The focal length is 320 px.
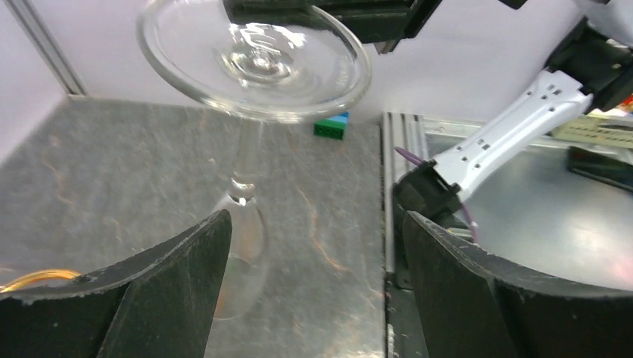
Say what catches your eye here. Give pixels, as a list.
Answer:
- held glass [246, 149]

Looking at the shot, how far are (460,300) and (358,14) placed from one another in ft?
0.38

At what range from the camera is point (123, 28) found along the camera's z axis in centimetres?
63.2

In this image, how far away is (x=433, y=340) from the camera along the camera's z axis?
0.361 ft

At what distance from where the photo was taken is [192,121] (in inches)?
27.01

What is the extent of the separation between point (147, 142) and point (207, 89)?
0.65 metres

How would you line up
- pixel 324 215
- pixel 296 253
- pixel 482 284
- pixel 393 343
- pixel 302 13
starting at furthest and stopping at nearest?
pixel 324 215
pixel 296 253
pixel 393 343
pixel 302 13
pixel 482 284

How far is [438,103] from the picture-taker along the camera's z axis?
0.70 m

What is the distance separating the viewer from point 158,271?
83 millimetres

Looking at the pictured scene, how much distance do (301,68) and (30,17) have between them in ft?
2.67

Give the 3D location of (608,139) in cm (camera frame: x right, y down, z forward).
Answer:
(61.2, -8.6, 68.0)

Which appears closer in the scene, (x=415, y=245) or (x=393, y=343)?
(x=415, y=245)

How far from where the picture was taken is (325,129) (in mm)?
668

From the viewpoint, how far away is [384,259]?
513 millimetres

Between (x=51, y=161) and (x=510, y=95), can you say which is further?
(x=510, y=95)

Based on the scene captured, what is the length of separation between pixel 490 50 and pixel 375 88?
0.23m

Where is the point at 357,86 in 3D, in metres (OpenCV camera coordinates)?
(0.010, -0.027, 0.093)

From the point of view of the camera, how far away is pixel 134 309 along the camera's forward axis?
2.85 inches
